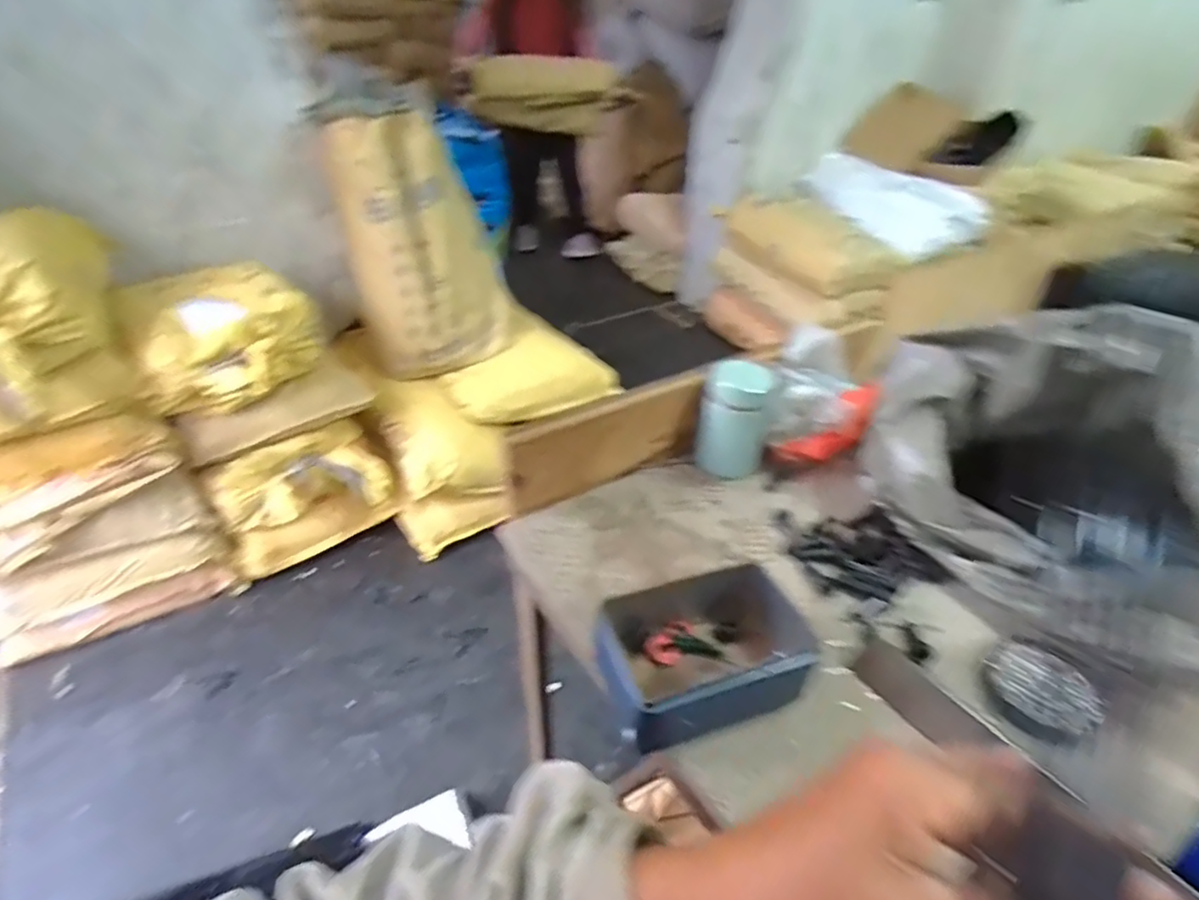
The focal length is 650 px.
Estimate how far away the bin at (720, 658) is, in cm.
49.1
